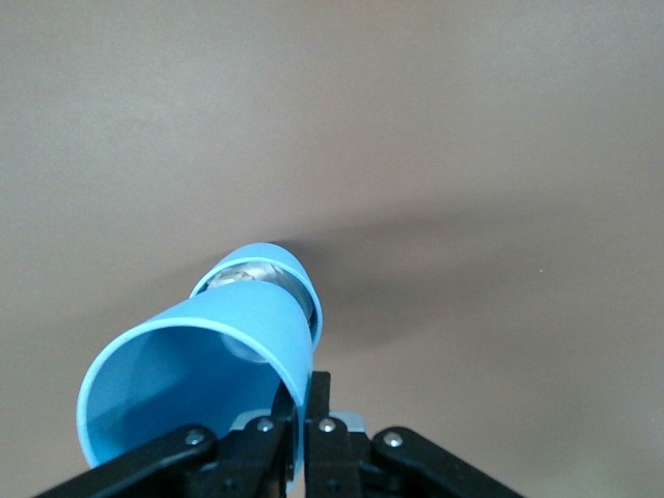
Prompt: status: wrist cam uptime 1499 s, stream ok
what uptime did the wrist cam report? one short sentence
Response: The wrist cam reported an uptime of 1499 s.

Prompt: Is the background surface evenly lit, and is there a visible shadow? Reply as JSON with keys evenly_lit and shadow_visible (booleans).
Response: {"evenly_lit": false, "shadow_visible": true}

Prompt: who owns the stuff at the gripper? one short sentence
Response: The photo can't tell me who owns it.

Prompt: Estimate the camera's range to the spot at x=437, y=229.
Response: Roughly 34.3 centimeters.

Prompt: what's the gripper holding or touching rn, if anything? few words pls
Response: a light blue cup

